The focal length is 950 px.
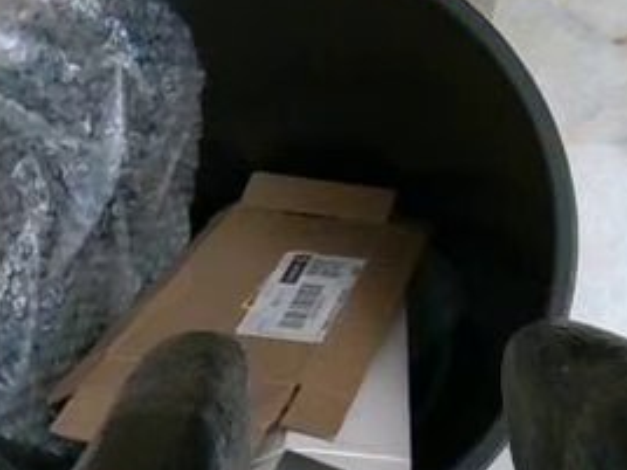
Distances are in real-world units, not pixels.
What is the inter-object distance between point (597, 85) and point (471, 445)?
383mm

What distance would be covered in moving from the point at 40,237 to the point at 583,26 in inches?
17.22

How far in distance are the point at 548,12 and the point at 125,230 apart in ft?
1.24

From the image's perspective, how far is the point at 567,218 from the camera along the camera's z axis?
37.9cm

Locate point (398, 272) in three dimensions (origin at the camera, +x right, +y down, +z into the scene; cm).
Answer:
(4.8, 2.3, 54.6)

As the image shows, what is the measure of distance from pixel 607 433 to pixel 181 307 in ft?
1.48

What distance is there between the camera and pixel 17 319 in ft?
1.36

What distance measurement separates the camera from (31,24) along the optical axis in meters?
0.42

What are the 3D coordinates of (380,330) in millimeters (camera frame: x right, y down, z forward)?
(34, 51, 491)

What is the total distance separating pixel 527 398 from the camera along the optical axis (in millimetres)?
95

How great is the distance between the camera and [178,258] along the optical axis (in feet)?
1.84

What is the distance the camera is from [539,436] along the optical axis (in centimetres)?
9.1

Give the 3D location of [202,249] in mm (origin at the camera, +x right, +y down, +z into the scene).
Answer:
(-68, 10, 573)

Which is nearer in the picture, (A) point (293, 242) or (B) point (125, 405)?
(B) point (125, 405)

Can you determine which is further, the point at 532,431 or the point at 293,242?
the point at 293,242

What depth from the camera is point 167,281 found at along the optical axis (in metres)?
0.53

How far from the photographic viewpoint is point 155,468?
6.6 centimetres

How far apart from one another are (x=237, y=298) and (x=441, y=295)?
0.385 ft

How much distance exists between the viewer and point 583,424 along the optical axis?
3.12 inches

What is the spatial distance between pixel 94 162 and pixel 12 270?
63mm
